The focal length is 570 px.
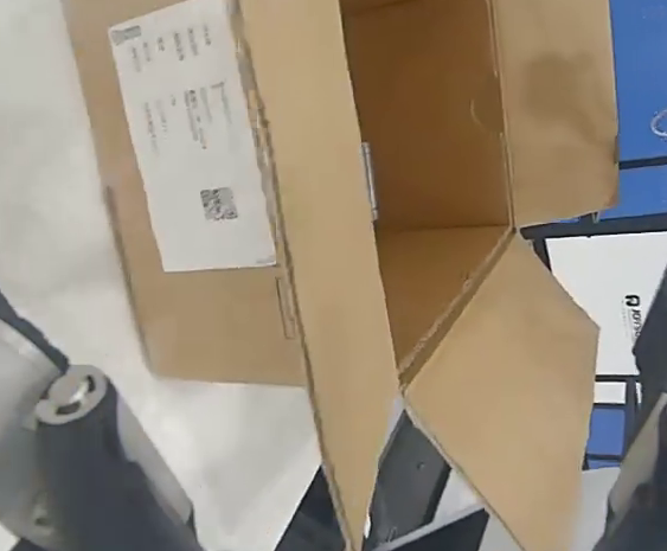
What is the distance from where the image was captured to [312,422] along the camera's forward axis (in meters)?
0.480

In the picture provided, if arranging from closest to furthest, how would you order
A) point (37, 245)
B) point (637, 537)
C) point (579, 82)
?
point (637, 537), point (37, 245), point (579, 82)

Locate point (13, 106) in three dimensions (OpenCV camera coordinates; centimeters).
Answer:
(-15.0, -7.9, 27.2)

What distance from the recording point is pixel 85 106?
303 mm

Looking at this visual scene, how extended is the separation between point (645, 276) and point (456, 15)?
11.063 feet

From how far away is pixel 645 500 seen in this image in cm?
7.1

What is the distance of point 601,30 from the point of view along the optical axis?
436 millimetres

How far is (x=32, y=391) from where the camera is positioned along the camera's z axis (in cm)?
8.3

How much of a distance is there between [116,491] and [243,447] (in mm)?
349

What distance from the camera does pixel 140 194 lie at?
0.302m

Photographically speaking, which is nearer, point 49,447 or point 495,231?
point 49,447

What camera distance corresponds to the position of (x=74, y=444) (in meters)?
0.076

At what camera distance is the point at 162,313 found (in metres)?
0.321

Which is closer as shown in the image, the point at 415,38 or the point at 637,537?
the point at 637,537

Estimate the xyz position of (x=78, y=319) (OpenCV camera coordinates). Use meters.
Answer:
(-0.128, 0.022, 0.301)

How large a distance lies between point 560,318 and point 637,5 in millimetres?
2804

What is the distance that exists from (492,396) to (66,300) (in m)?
0.234

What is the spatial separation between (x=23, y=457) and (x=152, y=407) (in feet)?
0.889

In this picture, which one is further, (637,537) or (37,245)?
(37,245)

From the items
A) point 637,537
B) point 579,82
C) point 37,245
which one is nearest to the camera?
point 637,537

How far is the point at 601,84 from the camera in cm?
45.1

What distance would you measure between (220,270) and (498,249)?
0.250 m

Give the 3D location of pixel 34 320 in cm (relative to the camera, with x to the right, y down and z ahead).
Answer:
(-14.1, 2.1, 28.2)
